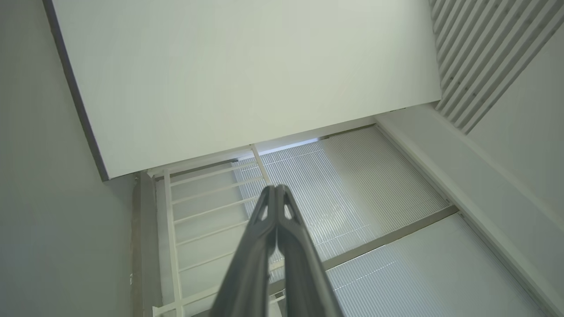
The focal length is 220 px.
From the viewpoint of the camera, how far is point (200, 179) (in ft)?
4.933

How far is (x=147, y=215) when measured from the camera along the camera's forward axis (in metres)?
1.313

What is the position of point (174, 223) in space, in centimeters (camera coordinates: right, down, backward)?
(-65.7, 42.5, -132.6)

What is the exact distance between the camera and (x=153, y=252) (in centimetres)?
123.8

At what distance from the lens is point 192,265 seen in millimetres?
1176

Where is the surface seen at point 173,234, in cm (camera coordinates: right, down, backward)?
(-63.1, 47.6, -126.3)

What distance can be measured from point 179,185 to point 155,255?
0.452 meters

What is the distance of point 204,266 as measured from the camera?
119.8cm

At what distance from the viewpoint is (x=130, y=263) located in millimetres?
1126

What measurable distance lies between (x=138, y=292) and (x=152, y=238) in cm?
30.6

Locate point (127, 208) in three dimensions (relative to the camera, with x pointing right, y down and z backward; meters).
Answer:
(-0.923, 0.327, -1.273)

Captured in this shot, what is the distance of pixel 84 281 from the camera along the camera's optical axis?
0.820m

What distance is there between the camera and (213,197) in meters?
1.426

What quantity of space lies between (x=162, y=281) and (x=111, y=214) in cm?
46.4

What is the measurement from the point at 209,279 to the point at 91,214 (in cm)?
66.2

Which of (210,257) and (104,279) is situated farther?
(210,257)

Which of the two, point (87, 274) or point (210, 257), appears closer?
point (87, 274)

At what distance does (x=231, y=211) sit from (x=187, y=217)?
276 millimetres

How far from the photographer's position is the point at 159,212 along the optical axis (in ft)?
4.653

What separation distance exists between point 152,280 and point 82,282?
1.234 feet
